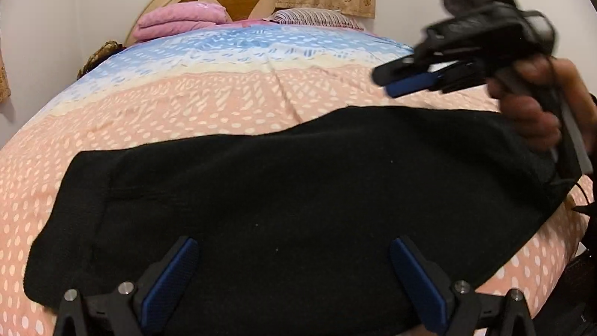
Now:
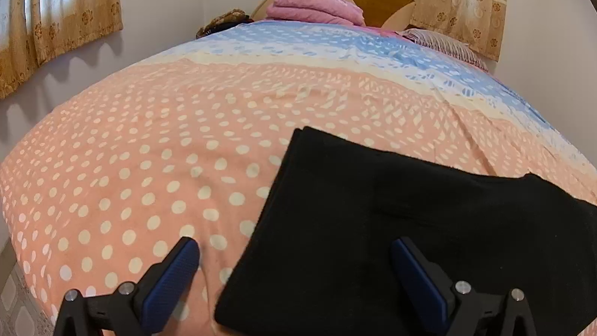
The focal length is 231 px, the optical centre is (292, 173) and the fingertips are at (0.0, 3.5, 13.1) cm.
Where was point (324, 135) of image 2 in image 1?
[90, 153]
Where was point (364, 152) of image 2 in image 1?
[112, 156]
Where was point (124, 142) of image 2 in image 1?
[7, 205]
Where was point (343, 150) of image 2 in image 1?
[98, 160]
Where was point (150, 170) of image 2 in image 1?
[17, 221]
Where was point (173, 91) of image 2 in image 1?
[36, 151]
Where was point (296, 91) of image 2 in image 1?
[114, 117]
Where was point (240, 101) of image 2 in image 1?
[72, 143]
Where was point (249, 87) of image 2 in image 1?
[83, 126]
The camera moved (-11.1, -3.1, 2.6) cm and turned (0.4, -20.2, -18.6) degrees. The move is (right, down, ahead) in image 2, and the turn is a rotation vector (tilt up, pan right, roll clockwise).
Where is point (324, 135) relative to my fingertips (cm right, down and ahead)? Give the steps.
Match in image 1: (90, 153)
Lens distortion: too large to triangulate
Estimated depth ≈ 14.7 cm
Right of the camera = (x - centre x) × depth / focal length = (324 - 292) × 14.7 / 231 = 2.0 cm
Down from the camera = (y - centre y) × depth / focal length = (135 - 173) × 14.7 / 231 = -2.4 cm
From the fingertips = (right, down, depth) - fingertips = (2.0, -2.4, 14.7) - (0.0, 3.5, 13.1) = (2.0, -5.9, 1.6) cm
Would the fingertips close on that exact spot? no
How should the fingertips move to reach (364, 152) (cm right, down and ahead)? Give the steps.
Match in image 1: (112, 156)
Lens distortion: too large to triangulate
Estimated depth ≈ 14.0 cm
Right of the camera = (x - centre x) × depth / focal length = (364 - 292) × 14.0 / 231 = 4.4 cm
Down from the camera = (y - centre y) × depth / focal length = (152 - 173) × 14.0 / 231 = -1.3 cm
From the fingertips = (right, down, depth) - fingertips = (4.4, -1.3, 14.0) - (0.0, 3.5, 13.1) = (4.4, -4.8, 0.9) cm
Would the fingertips close on that exact spot? no
